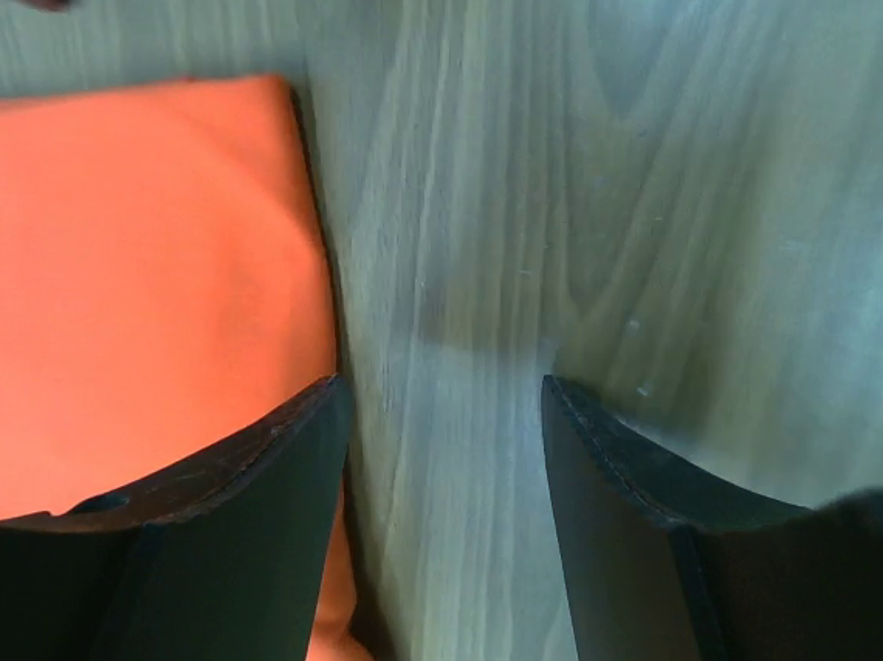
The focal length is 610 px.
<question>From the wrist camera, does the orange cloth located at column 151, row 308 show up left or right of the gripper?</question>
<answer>Left!</answer>
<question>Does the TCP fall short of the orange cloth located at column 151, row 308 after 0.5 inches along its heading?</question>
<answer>yes</answer>
